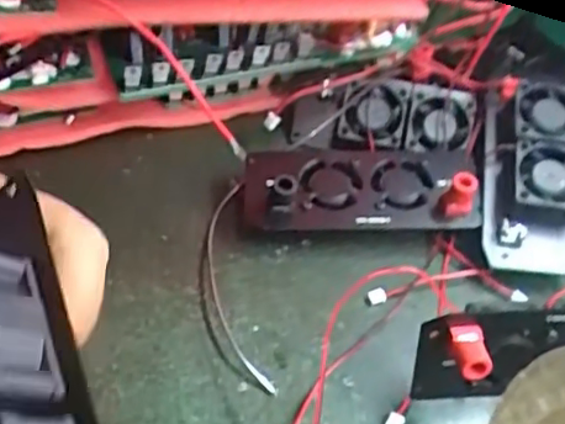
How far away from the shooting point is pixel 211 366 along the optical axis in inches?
14.29

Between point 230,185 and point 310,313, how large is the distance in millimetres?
107

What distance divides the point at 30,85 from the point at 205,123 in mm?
125

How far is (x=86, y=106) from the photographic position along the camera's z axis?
477 millimetres

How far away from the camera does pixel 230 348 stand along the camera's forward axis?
372 millimetres

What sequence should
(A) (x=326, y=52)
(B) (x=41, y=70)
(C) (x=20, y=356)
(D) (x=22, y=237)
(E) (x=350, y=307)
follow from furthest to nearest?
(A) (x=326, y=52), (B) (x=41, y=70), (E) (x=350, y=307), (D) (x=22, y=237), (C) (x=20, y=356)

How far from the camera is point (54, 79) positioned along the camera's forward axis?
1.486 ft

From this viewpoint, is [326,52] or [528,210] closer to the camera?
[528,210]

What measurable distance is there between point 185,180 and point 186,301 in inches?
3.54

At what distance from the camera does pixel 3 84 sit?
1.437ft

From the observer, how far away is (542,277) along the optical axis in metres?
0.43

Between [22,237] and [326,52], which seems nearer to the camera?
[22,237]

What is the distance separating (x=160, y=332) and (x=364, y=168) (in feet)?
0.55

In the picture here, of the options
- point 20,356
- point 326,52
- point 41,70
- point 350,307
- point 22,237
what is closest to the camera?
point 20,356

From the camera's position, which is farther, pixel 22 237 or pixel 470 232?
pixel 470 232

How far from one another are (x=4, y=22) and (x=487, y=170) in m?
0.30

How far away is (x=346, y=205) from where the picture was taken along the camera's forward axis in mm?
434

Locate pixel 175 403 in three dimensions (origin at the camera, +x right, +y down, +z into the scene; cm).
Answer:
(-5.2, 9.4, 34.6)

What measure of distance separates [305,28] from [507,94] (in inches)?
5.68

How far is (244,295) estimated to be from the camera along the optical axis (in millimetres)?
399

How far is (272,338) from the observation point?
38.2cm

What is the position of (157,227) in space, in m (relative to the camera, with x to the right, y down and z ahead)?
(-0.075, 0.009, 0.424)

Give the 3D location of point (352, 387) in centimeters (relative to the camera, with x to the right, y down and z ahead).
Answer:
(3.6, 9.1, 36.7)
